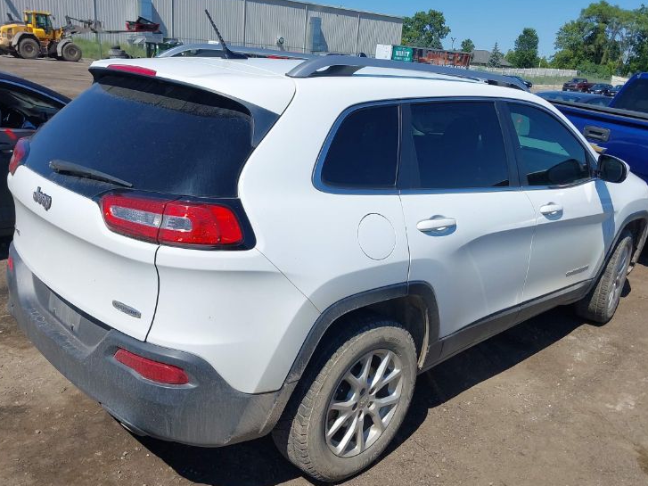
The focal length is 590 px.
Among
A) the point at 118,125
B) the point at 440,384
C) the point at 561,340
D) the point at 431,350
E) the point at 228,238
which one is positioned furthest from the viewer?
the point at 561,340

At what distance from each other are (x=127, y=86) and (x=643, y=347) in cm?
422

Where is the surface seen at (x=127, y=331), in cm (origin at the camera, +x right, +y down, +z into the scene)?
(-75, 34, 228)

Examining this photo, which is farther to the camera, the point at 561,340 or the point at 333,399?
the point at 561,340

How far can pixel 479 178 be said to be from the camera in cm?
324

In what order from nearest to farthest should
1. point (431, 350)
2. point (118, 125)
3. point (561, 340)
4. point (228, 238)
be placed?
point (228, 238) < point (118, 125) < point (431, 350) < point (561, 340)

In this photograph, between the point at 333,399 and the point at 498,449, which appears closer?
the point at 333,399

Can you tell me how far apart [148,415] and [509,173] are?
2344mm

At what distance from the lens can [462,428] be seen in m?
3.38

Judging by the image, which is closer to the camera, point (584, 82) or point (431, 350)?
point (431, 350)

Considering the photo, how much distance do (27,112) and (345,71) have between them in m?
3.96

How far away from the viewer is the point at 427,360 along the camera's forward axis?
3108 millimetres

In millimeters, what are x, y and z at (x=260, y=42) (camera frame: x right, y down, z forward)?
(-6517, -20683, 61653)

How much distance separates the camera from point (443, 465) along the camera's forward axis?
10.0 ft

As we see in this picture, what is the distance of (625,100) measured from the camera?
8581 mm

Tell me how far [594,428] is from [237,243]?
8.49 feet

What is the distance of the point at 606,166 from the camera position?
4244 millimetres

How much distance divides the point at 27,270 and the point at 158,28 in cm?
4626

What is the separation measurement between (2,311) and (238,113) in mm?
2872

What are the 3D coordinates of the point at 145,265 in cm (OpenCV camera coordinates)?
(-65, 8, 219)

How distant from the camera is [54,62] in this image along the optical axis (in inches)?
1306

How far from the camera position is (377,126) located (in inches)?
108

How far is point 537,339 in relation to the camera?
15.2 feet
